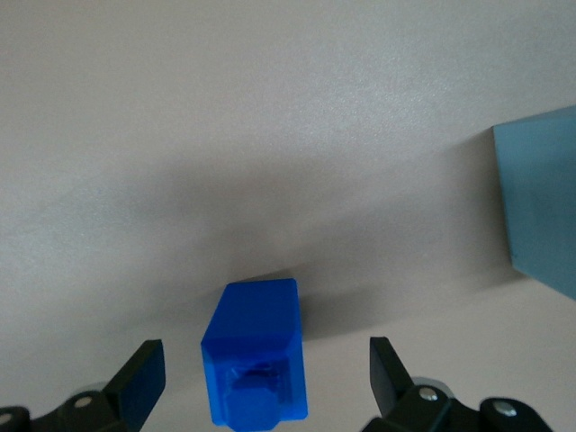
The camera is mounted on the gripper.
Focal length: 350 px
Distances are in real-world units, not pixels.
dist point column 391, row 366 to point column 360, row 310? About 11.6 cm.
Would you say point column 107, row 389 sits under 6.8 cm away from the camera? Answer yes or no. No.
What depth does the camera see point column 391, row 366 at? About 11.1 cm.
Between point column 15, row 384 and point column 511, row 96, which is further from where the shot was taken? Point column 15, row 384.
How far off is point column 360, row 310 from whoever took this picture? About 22.6 cm.
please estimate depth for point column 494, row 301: About 22.3 cm.
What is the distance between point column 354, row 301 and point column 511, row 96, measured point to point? About 15.4 cm.
